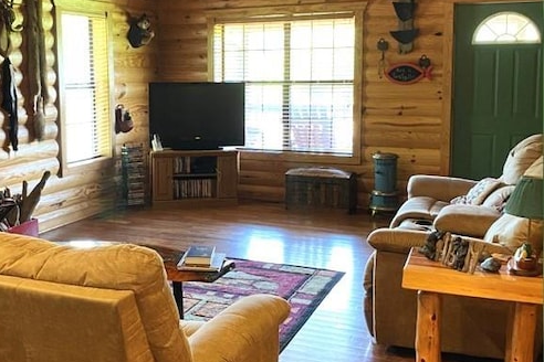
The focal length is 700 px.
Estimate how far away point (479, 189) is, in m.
4.777
